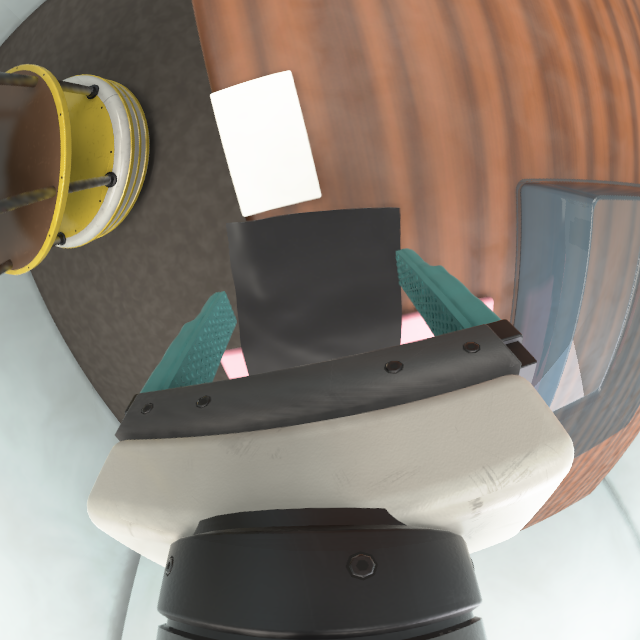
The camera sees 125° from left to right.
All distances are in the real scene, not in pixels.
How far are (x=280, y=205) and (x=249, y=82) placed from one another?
96mm

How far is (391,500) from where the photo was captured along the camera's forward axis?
0.130 feet

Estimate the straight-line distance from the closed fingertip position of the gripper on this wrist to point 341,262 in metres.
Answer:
0.052

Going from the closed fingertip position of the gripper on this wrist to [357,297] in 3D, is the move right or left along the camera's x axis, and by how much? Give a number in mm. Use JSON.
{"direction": "right", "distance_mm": 35}

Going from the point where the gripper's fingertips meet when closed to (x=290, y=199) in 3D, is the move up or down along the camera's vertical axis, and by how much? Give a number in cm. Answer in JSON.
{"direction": "up", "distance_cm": 6.5}

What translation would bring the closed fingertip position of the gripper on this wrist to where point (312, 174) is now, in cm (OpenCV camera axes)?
(0.0, -8.1, 0.5)

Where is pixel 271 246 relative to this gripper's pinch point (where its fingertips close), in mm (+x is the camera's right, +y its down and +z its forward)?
(-32, -35, 33)

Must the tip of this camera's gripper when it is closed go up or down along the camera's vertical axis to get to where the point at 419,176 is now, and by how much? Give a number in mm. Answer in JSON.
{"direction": "up", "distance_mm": 86}

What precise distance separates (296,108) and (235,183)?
6.9cm

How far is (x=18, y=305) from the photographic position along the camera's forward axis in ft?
2.747

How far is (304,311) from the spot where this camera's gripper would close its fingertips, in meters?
0.059

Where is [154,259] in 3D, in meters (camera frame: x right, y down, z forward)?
(-0.611, -0.223, 0.954)

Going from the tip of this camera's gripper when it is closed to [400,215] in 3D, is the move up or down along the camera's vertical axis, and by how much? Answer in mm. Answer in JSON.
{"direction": "up", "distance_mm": 59}

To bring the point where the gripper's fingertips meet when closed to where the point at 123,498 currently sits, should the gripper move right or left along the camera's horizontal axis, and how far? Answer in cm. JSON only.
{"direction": "left", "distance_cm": 3.8}

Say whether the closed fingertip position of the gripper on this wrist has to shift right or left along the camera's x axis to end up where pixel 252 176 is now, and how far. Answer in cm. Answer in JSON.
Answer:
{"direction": "left", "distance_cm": 4.3}

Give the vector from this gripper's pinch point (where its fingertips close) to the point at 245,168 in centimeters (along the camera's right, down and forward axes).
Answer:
(-4.8, -8.6, 0.0)

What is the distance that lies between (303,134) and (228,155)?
5.5cm

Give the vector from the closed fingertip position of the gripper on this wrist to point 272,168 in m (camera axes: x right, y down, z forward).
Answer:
(-0.028, -0.085, 0.002)

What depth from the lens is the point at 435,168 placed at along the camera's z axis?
190 millimetres

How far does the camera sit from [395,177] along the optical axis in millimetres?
194
